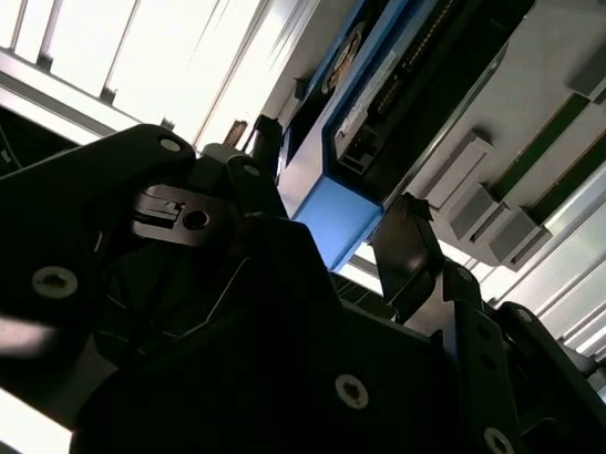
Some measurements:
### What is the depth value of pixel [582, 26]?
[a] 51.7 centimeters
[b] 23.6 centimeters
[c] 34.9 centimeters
b

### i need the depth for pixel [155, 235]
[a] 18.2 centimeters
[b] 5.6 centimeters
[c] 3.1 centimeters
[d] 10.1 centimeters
d

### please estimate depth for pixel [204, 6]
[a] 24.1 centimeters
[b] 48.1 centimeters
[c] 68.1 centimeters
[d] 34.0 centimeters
a

